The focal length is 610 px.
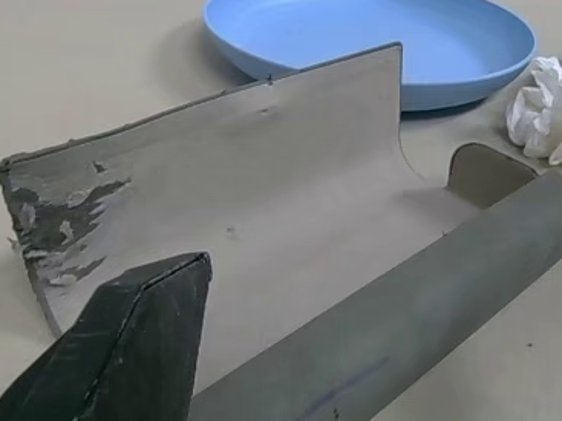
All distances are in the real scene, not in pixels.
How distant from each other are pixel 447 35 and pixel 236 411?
309 millimetres

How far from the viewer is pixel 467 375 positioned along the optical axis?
6.30 inches

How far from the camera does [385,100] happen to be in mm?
233

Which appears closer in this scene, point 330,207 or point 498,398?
point 498,398

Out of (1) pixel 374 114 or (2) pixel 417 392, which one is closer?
(2) pixel 417 392

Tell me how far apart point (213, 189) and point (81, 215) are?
4.3 cm

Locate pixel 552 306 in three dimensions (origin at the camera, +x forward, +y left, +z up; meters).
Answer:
(0.181, -0.085, -0.030)

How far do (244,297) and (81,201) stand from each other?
52 mm

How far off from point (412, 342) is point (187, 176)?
0.09m

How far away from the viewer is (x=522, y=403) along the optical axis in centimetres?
15.2

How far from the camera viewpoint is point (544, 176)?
182 mm

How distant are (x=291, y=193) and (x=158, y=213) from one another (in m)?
0.05

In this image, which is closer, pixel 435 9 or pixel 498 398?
pixel 498 398

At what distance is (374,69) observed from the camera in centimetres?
22.4

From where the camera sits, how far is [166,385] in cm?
8.3

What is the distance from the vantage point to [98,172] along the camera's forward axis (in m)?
0.17

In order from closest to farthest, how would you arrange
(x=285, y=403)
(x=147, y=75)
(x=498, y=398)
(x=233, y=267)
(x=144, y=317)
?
(x=144, y=317) < (x=285, y=403) < (x=498, y=398) < (x=233, y=267) < (x=147, y=75)

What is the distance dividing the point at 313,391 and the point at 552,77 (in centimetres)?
19.7

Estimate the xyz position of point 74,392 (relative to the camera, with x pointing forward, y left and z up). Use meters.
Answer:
(0.064, 0.021, -0.018)

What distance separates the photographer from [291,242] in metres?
0.20

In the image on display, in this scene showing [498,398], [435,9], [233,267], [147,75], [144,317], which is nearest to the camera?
[144,317]

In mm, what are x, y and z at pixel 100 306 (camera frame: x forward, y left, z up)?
(78, 22, -12)

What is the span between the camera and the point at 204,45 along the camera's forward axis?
351 millimetres
